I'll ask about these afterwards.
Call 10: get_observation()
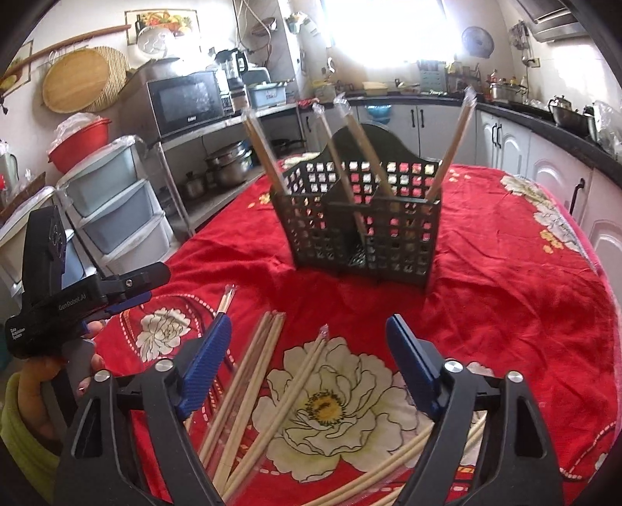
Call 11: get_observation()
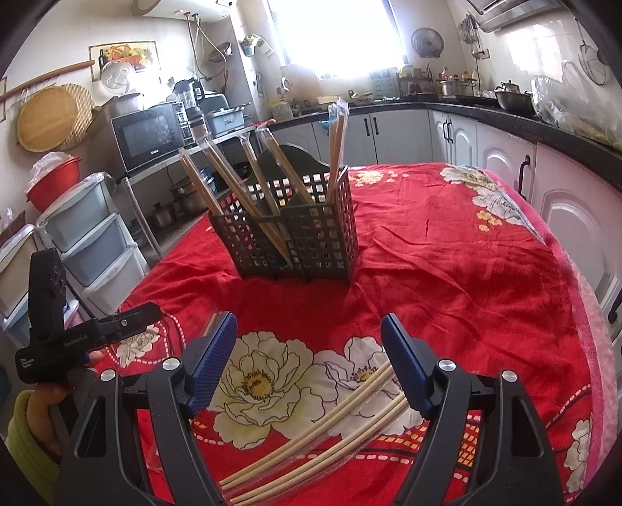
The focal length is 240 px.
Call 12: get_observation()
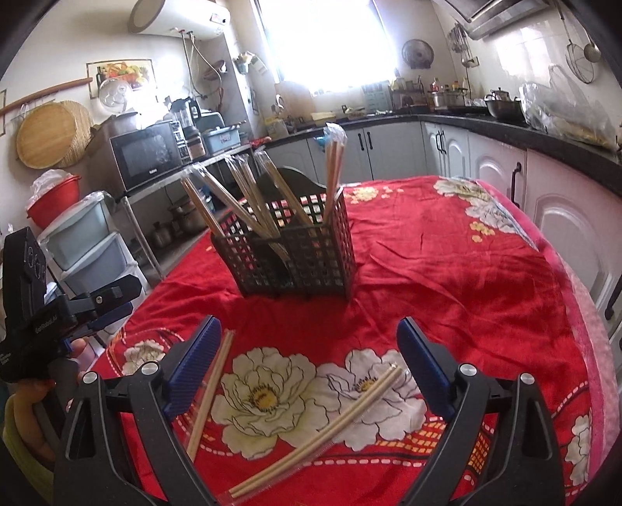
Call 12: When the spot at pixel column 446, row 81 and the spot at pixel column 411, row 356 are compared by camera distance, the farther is the spot at pixel column 446, row 81.
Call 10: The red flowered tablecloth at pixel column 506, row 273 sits 20.0 cm from the camera.
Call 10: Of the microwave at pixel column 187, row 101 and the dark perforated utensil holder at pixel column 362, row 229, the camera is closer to the dark perforated utensil holder.
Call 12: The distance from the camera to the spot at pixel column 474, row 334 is 18.9 cm.
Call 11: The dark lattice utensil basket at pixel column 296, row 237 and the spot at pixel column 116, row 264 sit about 84.5 cm from each other.
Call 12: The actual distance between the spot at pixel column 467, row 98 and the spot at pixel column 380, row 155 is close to 80.8 cm.
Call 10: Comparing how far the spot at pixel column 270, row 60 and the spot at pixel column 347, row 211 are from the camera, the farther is the spot at pixel column 270, row 60.
